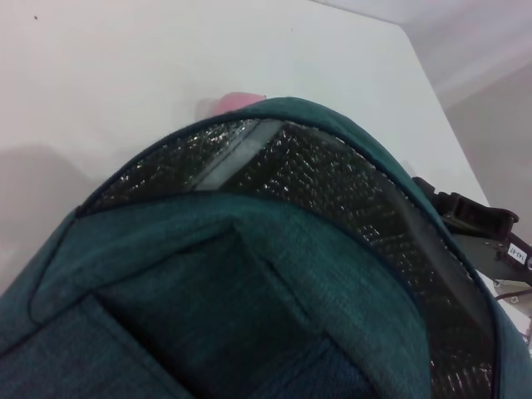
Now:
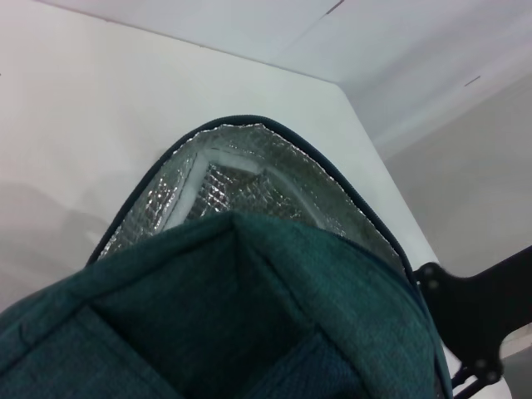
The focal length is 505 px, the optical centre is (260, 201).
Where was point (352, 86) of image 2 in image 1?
[415, 28]
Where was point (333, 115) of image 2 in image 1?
[391, 59]
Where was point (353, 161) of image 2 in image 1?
[409, 111]
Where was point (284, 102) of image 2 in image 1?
[337, 46]
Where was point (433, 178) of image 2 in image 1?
[498, 129]
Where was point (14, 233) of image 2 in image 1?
[46, 183]
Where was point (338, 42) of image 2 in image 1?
out of view
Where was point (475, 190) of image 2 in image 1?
out of view
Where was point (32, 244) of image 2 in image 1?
[63, 194]
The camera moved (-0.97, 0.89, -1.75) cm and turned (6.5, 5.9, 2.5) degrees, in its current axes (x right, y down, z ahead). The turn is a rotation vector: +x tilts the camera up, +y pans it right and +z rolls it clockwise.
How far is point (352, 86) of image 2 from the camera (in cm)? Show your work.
Match in image 1: (415, 28)
Lens distortion: small
With the camera's turn undone = (415, 28) rotated by (-6.5, -5.9, -2.5) degrees = (350, 88)
Disparity in x = 350 - 352 = -2 px, too small to triangulate
Depth ≈ 88.2 cm
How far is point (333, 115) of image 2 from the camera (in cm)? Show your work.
Match in image 1: (391, 59)
Lens distortion: small
With the camera's turn undone = (391, 59) rotated by (-6.5, -5.9, -2.5) degrees = (329, 117)
Disparity in x = 329 - 333 = -4 px, too small to triangulate
Depth ≈ 79.7 cm
